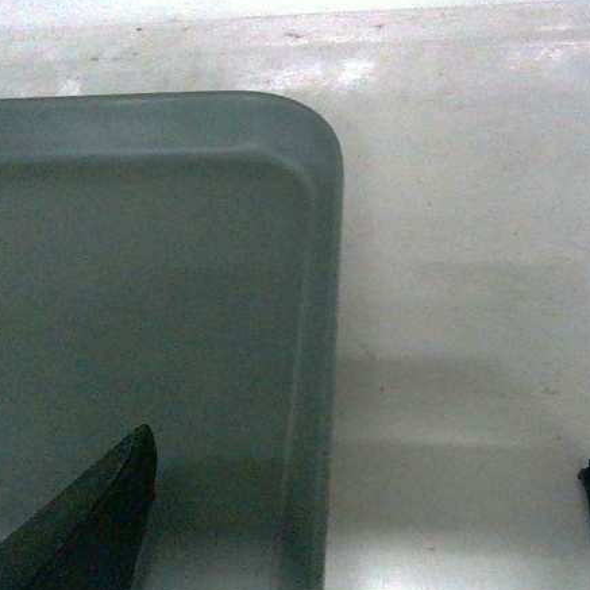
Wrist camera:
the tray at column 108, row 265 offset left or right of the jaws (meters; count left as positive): +0.07
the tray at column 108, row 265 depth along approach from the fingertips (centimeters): 5
